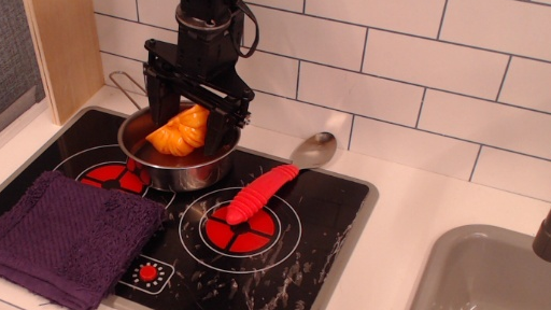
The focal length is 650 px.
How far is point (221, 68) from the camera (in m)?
0.501
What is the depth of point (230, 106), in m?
0.495
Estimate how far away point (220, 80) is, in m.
0.492
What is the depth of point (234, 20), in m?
0.482
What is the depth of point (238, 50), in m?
0.509
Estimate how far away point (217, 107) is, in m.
0.499
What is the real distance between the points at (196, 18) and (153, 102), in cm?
9.4
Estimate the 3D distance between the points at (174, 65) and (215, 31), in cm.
5.2
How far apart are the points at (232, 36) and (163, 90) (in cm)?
7.5
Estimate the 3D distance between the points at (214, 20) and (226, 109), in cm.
6.5
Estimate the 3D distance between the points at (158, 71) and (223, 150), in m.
0.080
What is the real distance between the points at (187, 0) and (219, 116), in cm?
8.7
